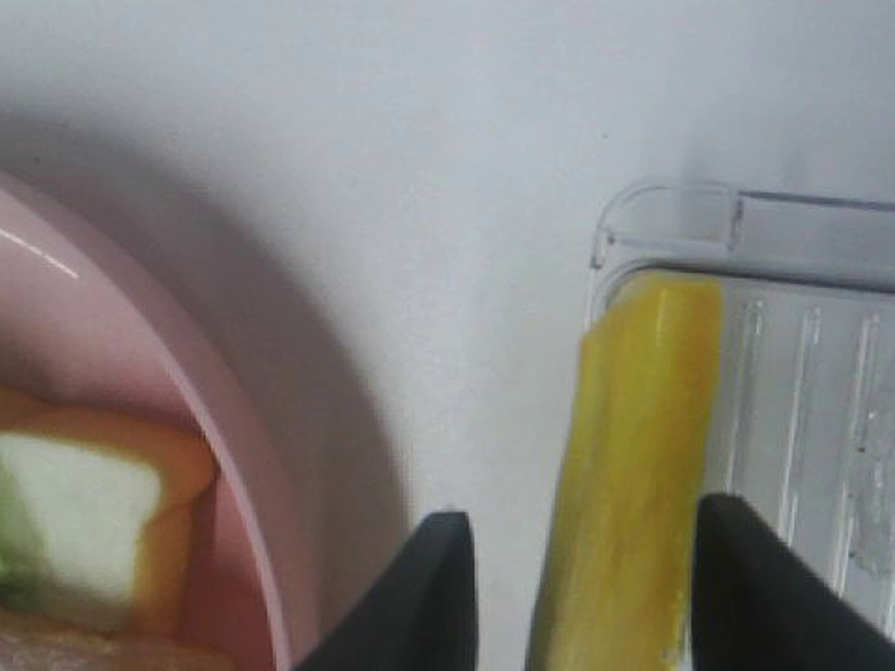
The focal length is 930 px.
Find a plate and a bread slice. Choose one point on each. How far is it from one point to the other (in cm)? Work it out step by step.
Plate: at (70, 320), depth: about 19.7 cm
Bread slice: at (94, 488), depth: about 18.3 cm
Offset in the image plane: about 3.5 cm
Depth offset = 19.7 - 18.3 = 1.4 cm
Distance = sqrt(offset in the image plane^2 + depth offset^2) = sqrt(3.5^2 + 1.4^2) = 3.8 cm
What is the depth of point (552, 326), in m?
0.193
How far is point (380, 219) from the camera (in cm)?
19.5
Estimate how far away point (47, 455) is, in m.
0.184
